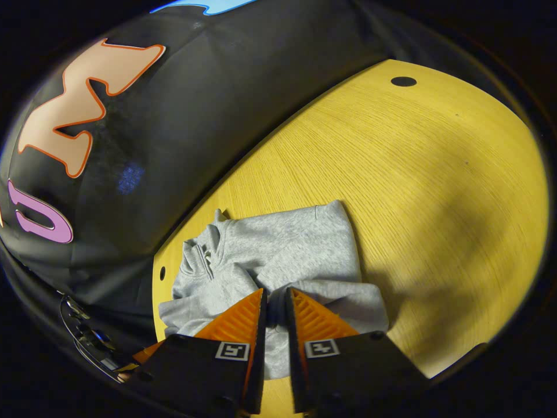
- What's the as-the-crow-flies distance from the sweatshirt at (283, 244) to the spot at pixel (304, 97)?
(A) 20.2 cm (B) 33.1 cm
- (B)
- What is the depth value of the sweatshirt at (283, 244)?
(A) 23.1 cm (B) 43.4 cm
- (A)
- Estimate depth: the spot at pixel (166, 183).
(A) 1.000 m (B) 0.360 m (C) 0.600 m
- (B)
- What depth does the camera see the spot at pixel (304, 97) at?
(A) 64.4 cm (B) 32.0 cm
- (B)
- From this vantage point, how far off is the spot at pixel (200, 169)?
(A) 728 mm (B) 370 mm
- (B)
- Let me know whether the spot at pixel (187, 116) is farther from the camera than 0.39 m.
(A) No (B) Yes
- (A)
